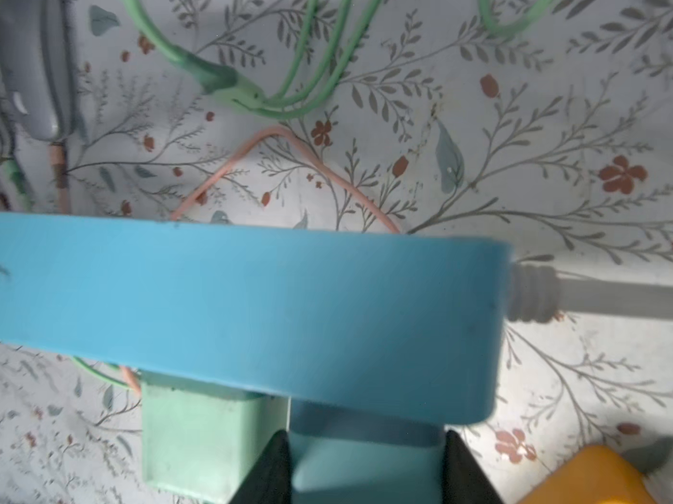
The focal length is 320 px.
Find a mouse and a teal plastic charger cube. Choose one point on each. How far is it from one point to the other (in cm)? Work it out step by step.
Mouse: pixel (37, 69), depth ≈ 22.3 cm
Teal plastic charger cube: pixel (365, 483), depth ≈ 7.6 cm
Gap across the image ≈ 28.8 cm
Depth gap = 22.3 - 7.6 = 14.7 cm
Distance = √(gap across the image² + depth gap²) = √(28.8² + 14.7²) = 32.3 cm
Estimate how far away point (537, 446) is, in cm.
16.0
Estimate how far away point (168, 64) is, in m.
0.207
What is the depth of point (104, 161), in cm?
24.4
